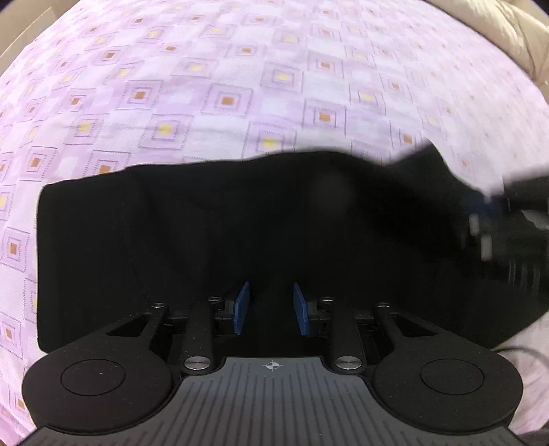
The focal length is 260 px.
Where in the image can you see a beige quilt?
[525, 41]

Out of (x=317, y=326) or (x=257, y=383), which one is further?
(x=317, y=326)

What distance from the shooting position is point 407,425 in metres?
0.04

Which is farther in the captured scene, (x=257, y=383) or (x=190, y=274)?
(x=190, y=274)

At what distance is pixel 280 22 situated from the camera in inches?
7.89

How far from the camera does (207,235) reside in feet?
0.47

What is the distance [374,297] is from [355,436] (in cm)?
11.5

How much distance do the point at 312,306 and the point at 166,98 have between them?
18.1 centimetres

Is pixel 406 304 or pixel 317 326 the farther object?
pixel 406 304

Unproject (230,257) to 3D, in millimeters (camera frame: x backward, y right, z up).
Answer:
(-142, -24, -14)

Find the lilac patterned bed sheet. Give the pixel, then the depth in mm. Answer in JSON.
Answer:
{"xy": [223, 100], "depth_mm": 167}

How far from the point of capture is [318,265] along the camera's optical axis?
0.14 metres

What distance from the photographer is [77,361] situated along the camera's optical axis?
4.9cm

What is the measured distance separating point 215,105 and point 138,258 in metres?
0.12

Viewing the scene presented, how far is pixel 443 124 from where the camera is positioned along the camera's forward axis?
19.4 cm

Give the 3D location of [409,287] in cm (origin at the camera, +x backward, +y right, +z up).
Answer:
(-14.3, 8.9, -3.6)

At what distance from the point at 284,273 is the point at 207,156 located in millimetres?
89

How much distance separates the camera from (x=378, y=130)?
0.17 metres

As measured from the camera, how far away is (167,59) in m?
0.17
